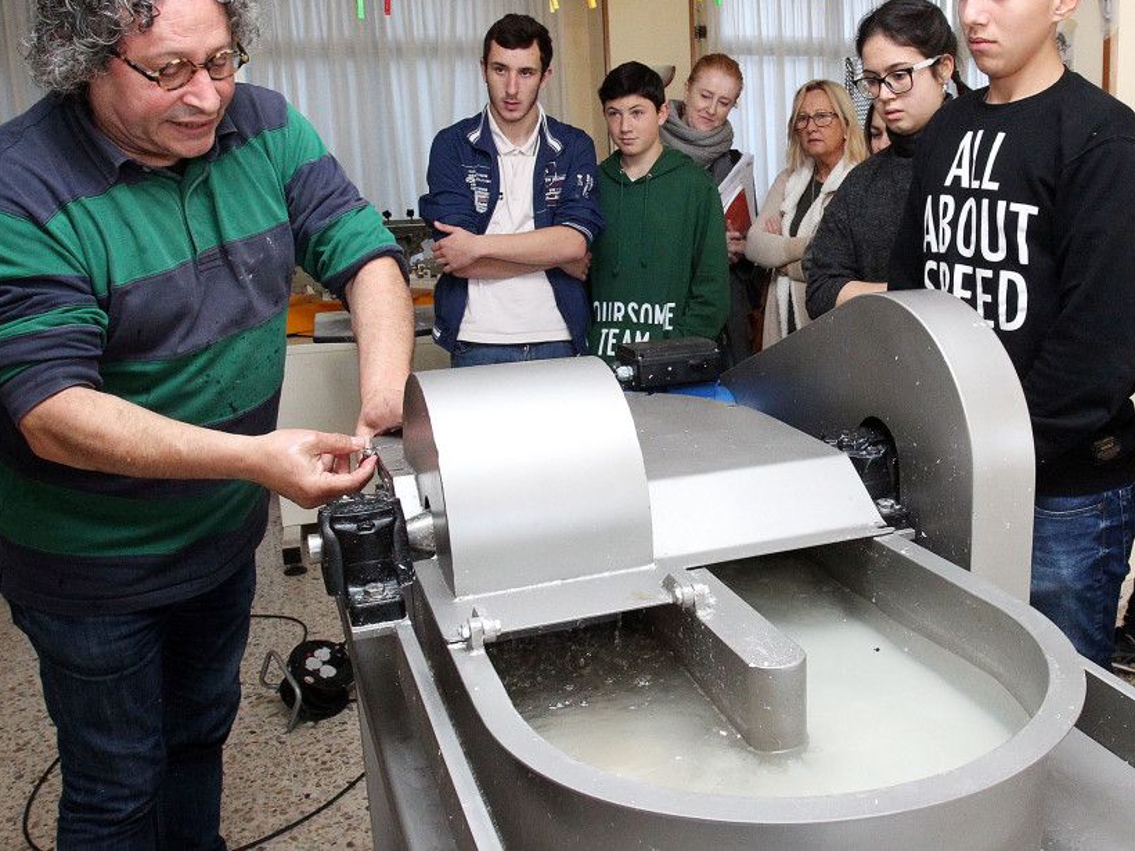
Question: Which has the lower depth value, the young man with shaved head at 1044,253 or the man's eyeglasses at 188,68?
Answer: The closer one is the man's eyeglasses.

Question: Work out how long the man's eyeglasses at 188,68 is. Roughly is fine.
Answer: Somewhere around 14 cm.

